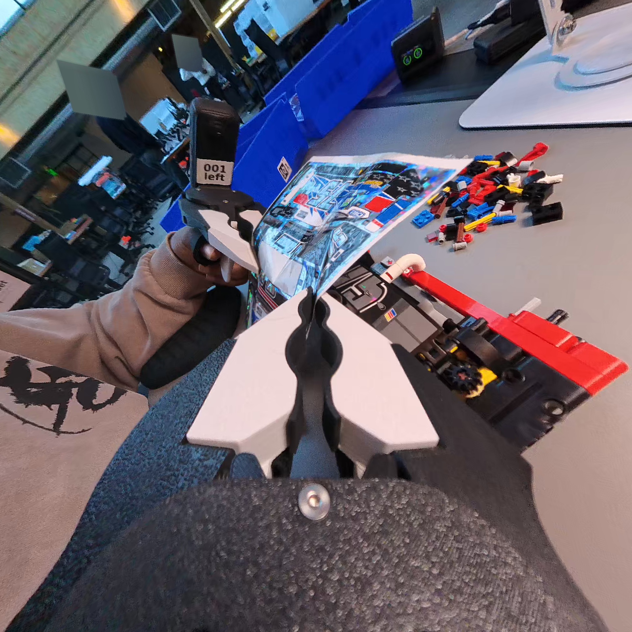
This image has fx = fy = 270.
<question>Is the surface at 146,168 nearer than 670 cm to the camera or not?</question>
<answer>Yes</answer>
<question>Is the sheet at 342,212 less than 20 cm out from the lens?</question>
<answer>Yes</answer>
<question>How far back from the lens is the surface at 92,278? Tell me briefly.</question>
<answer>Roughly 310.5 cm from the viewpoint.</answer>
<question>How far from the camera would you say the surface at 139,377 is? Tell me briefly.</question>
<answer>About 39.5 cm from the camera.</answer>
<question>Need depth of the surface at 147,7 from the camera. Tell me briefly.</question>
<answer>Roughly 472.1 cm.</answer>
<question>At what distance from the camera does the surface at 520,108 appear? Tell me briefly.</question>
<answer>Looks like 26.3 cm.</answer>
